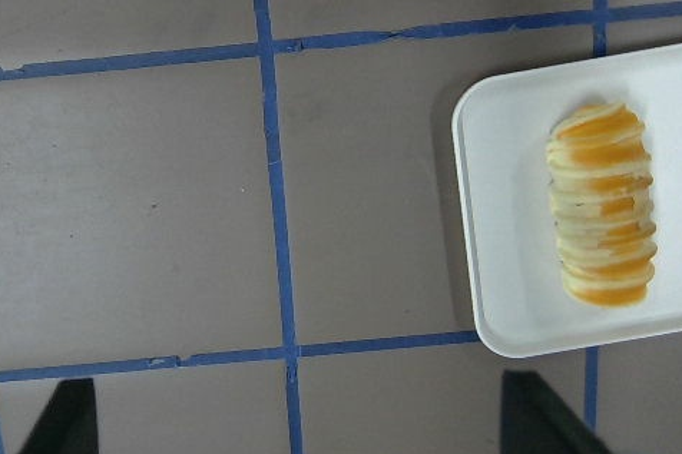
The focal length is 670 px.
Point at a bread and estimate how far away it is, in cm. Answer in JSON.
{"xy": [596, 155], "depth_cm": 44.9}
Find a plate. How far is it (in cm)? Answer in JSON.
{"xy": [505, 116], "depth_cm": 48.0}
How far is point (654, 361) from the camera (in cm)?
52.2
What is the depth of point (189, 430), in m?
0.536
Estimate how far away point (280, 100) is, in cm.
47.9
